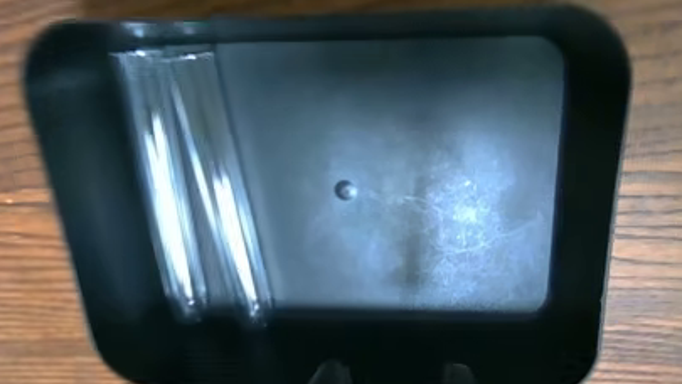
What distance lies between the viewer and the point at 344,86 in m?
0.203

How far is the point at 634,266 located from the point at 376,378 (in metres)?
0.110

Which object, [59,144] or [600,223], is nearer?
[600,223]

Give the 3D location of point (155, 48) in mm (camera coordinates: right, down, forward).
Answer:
(-65, -51, 207)

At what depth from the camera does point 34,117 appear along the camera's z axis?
0.598 ft

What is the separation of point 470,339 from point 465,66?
0.347 feet

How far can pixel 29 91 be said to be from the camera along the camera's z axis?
180 mm

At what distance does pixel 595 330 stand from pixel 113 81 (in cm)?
19.0

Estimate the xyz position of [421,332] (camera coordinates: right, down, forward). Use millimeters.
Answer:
(33, 58, 221)

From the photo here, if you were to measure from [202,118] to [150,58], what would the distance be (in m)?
0.027

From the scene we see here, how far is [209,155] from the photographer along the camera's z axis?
21.9 centimetres

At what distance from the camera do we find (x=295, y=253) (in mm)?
227

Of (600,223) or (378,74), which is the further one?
(378,74)

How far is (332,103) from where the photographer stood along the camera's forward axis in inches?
8.12

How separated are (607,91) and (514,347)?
10.3cm

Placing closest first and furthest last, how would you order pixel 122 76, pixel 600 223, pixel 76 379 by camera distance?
pixel 600 223
pixel 122 76
pixel 76 379

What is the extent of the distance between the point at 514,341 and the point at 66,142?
0.177 metres

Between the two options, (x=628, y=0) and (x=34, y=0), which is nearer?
(x=628, y=0)

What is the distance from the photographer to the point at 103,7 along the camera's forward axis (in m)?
0.214

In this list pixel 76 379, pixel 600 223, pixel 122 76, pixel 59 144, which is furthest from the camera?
pixel 76 379

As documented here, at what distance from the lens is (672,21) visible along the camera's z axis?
0.179 m

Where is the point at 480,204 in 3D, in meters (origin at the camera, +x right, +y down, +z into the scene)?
(0.054, 0.005, 0.207)

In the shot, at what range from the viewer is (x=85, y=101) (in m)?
0.199
